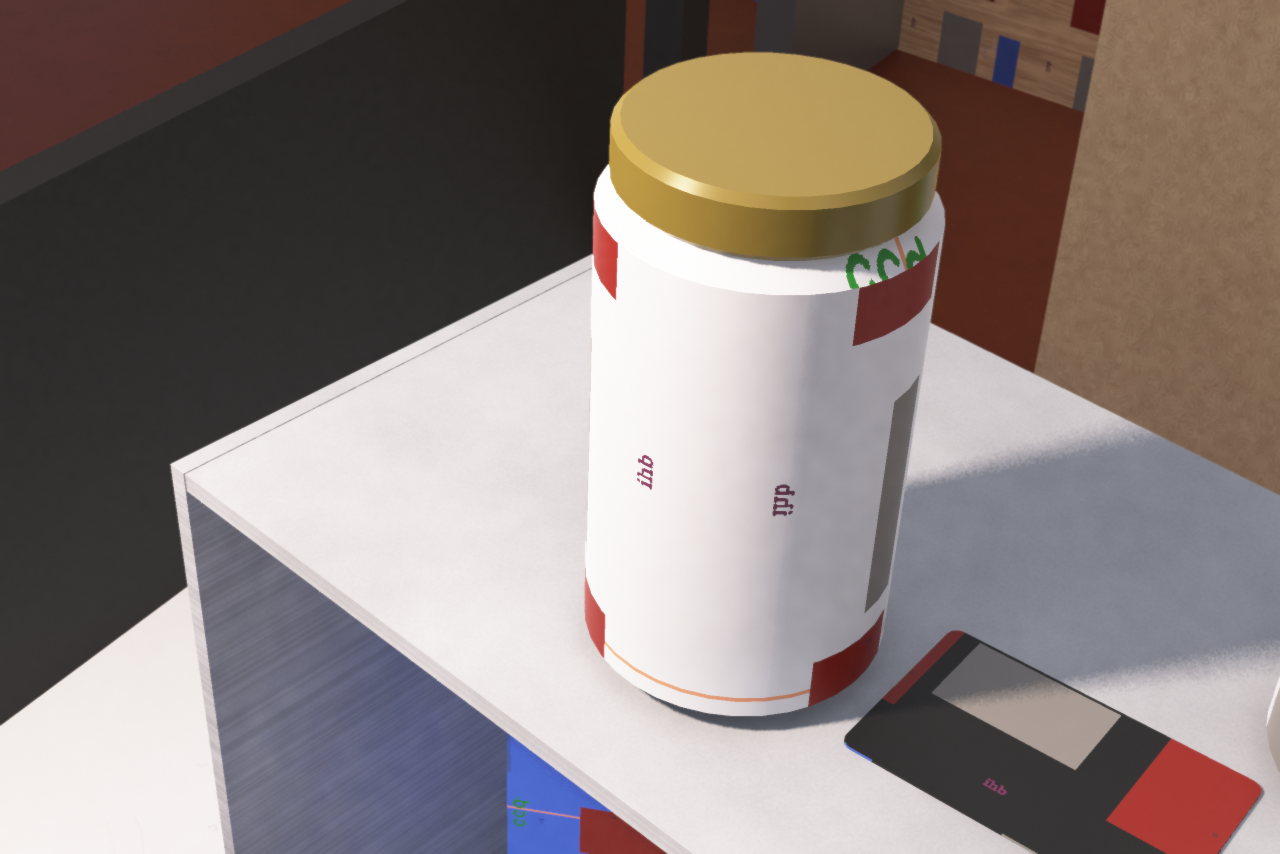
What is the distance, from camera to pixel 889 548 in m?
0.448

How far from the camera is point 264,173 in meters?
0.829

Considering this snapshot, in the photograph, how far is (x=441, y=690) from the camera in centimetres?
67.1

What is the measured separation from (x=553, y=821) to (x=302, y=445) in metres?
0.153

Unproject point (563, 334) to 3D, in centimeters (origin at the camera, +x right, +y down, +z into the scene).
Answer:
(-2.4, -2.9, 59.5)

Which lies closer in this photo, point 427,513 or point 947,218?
point 427,513

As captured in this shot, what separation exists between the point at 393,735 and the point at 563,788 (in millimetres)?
92

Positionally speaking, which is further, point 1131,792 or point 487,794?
point 487,794

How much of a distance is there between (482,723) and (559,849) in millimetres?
98

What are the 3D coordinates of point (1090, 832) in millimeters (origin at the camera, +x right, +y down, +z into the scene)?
(104, 94, 433)

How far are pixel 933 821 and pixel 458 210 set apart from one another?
594 mm

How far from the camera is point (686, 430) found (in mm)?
407

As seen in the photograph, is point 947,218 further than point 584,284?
Yes

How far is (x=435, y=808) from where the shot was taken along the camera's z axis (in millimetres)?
702

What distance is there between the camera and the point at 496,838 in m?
0.744

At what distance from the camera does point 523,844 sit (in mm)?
613

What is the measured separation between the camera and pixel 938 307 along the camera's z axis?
9.123 feet

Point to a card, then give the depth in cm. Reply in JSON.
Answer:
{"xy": [1047, 759], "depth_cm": 45.1}
